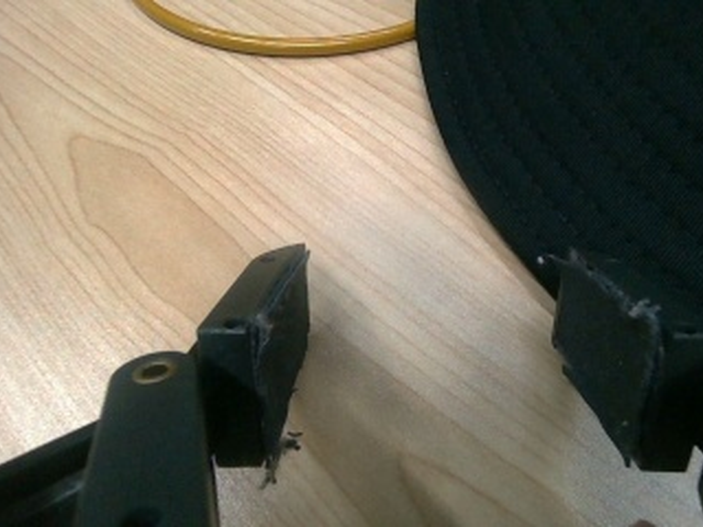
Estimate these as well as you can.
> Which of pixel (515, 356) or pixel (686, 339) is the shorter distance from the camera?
pixel (686, 339)
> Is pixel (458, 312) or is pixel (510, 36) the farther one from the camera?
pixel (510, 36)
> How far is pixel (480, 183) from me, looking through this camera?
approximately 12.4 centimetres
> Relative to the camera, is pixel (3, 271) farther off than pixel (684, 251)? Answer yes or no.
yes
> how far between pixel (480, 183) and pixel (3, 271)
approximately 12.2 centimetres
